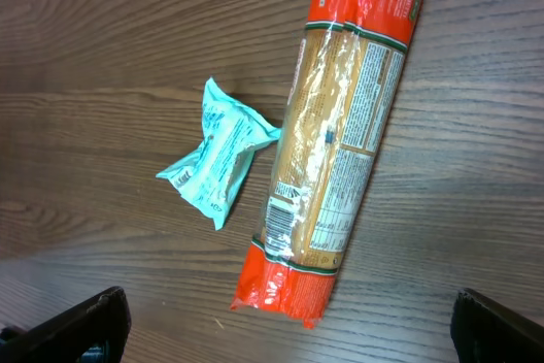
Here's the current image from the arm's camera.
Prompt: Longest side of the white barcode label at (281, 212) — how long?
A. 14.0 cm B. 25.3 cm C. 4.3 cm D. 7.8 cm
Response: C

Prompt: Which is more close to camera, the green packet or the white barcode label at (281, 212)?
A. the white barcode label B. the green packet
Response: A

